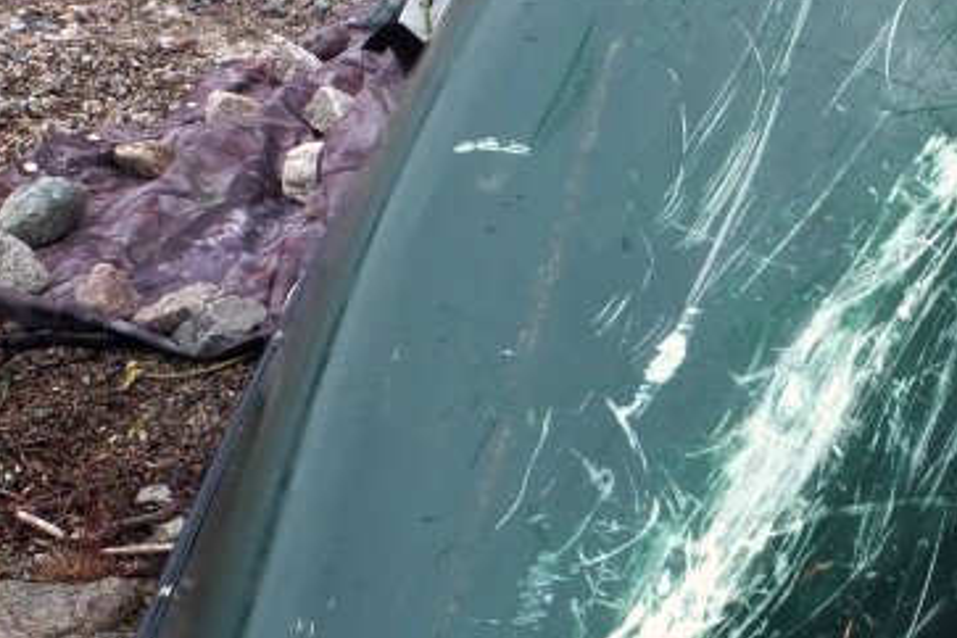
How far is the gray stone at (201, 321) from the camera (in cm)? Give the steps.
Edges: (138, 310), (263, 338)
Actual size ≈ 18.0 cm
Apparent size = √((263 − 138)² + (338 − 310)²) = 128 px
Focal length ≈ 2500 px
Distance from the camera = focal length × actual size ÷ apparent size = 2500 × 18.0 ÷ 128 = 351.6 cm
